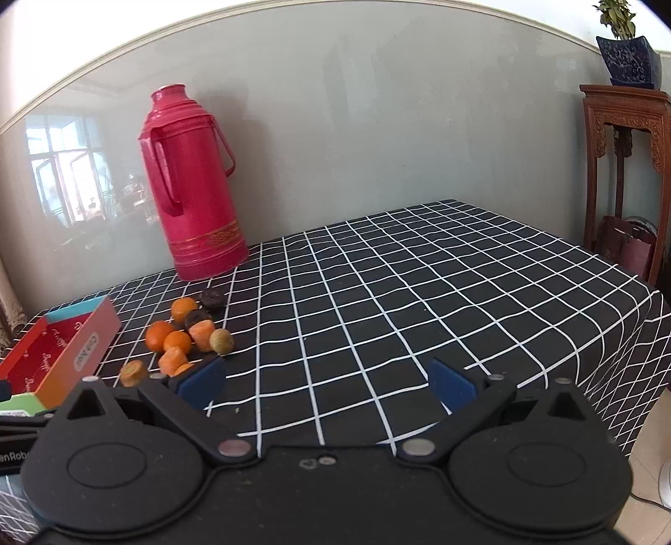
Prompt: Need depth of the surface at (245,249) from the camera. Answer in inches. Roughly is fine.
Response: 23 in

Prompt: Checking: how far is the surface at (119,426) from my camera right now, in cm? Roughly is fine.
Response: 5 cm

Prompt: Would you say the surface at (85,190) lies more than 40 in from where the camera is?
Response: no

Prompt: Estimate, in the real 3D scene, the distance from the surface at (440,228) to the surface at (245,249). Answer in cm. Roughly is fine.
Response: 36 cm

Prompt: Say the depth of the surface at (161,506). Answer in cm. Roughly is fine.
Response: 4 cm

